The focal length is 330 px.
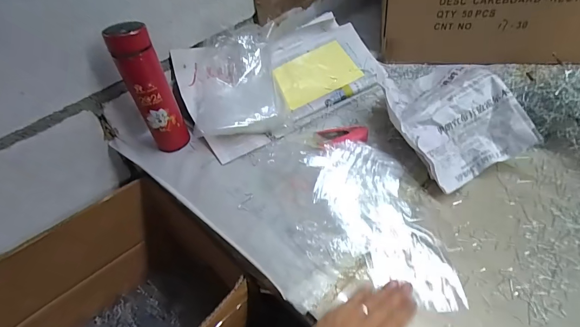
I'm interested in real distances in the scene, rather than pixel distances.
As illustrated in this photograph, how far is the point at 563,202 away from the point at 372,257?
30.4 cm

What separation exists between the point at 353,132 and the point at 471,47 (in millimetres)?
399

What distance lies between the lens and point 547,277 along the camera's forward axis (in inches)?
16.22

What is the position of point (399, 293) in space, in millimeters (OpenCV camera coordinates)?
(132, 158, 402)

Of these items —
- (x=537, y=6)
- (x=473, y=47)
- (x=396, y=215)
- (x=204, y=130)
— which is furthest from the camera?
(x=473, y=47)

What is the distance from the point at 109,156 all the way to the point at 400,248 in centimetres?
58.9

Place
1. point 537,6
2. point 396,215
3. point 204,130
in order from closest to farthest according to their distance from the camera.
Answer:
point 396,215
point 204,130
point 537,6

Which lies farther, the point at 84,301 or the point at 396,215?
the point at 84,301

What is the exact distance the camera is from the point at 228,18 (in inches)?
29.22

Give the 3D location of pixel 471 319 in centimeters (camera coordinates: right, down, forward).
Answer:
(21.1, 18.2, 38.5)

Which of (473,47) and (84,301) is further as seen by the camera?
(473,47)

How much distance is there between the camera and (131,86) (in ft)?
1.831

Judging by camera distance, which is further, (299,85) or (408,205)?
(299,85)

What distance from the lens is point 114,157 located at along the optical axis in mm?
697

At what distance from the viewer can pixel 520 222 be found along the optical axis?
47.4 centimetres

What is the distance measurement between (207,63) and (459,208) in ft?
1.863

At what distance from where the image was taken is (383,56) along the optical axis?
2.733 ft

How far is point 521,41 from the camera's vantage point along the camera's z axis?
743mm

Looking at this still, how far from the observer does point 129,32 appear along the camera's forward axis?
1.679 ft

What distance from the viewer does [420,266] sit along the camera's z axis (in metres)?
0.435

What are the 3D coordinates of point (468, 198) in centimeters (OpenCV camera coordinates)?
(27.5, 5.5, 51.0)

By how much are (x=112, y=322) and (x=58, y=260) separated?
18.9 cm

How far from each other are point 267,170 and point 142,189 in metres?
0.259
